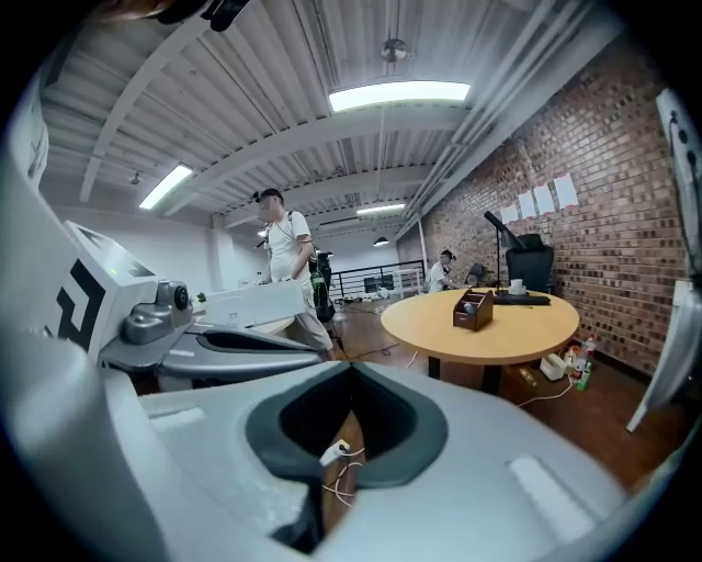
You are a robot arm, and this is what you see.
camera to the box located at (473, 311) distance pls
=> 0.52 metres
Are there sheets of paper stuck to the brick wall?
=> Yes, there are.
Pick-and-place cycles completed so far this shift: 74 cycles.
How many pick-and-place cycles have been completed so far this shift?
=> 74 cycles
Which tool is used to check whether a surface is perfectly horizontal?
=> A spirit level
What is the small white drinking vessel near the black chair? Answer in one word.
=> Cup
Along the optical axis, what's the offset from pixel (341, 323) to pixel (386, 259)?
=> 1.77 metres
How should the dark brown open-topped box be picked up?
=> Grip it firmly by its sides and keep it level so nothing inside falls out.
